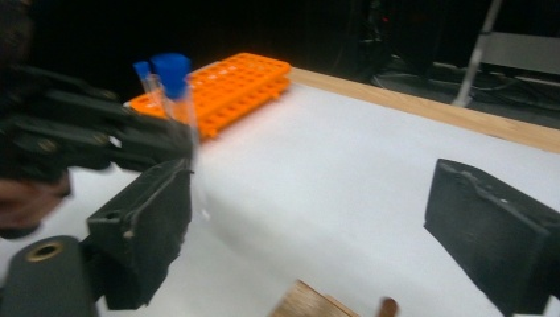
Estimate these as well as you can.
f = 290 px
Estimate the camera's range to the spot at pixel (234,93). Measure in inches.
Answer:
I'd say 16.5 inches.
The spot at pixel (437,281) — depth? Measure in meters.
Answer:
Close to 0.231 meters.
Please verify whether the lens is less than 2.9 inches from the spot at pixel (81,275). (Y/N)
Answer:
Y
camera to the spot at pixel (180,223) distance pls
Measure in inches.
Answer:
The depth is 3.5 inches.
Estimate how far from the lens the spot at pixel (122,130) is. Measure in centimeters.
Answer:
15.4 centimeters.
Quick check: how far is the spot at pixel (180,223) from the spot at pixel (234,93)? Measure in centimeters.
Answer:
Approximately 35.1 centimeters.
